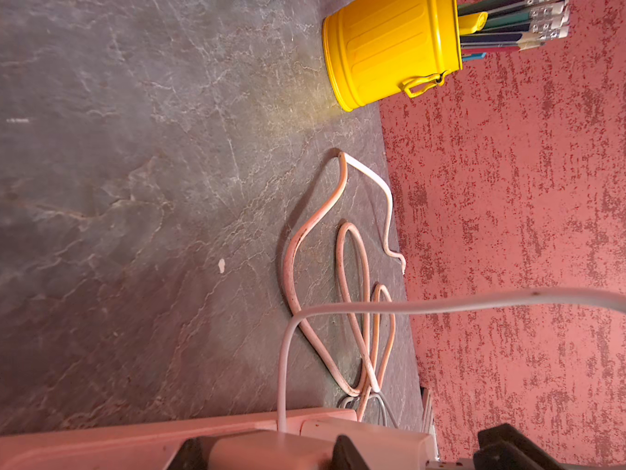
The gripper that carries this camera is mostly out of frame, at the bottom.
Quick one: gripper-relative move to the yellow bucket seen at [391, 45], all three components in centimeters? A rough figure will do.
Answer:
12 centimeters right, 14 centimeters up and 29 centimeters forward to get there.
